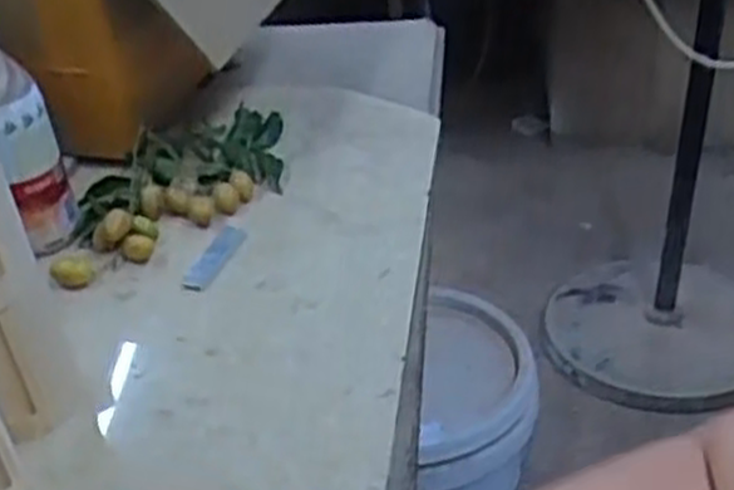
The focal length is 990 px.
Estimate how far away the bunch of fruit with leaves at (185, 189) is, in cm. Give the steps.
Edges: (42, 254), (283, 127)
Real size ≈ 22.4 cm
Size in the image = √((283 - 42)² + (254 - 127)²) = 272 px
Depth = focal length × real size / size in the image = 990 × 22.4 / 272 = 81.5 cm
